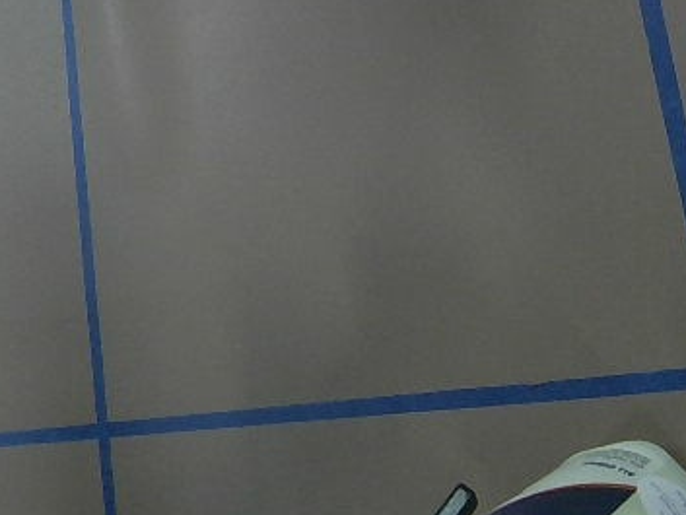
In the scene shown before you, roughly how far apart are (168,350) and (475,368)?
8.39 inches

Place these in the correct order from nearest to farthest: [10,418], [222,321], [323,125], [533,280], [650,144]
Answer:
[650,144], [533,280], [323,125], [222,321], [10,418]

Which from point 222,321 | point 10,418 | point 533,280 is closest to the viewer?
point 533,280

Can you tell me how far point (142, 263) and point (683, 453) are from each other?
0.35 m

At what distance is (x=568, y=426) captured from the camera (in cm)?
45.3

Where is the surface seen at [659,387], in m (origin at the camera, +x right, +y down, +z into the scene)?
(0.151, 0.062, 0.429)

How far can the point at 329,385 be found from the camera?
52.7cm

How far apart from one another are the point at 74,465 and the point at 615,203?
0.41m

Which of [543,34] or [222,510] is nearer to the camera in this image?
[543,34]

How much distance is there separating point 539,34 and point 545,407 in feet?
0.63

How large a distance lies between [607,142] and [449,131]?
87mm

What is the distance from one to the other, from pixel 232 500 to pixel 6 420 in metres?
0.21

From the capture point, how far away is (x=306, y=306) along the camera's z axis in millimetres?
534

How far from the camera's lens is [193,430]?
57.9 cm

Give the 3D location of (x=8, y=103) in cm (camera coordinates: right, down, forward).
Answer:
(-24.9, -11.5, 67.2)

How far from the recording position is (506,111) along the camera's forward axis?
1.533 feet

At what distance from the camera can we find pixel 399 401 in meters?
0.50

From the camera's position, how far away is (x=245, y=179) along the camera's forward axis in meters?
0.56

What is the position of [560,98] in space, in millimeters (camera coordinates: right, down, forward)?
(112, -82, 452)

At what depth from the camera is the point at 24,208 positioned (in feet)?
2.17

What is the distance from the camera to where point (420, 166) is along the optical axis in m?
0.49

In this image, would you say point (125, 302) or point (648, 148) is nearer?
point (648, 148)

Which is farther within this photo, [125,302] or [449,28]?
[125,302]
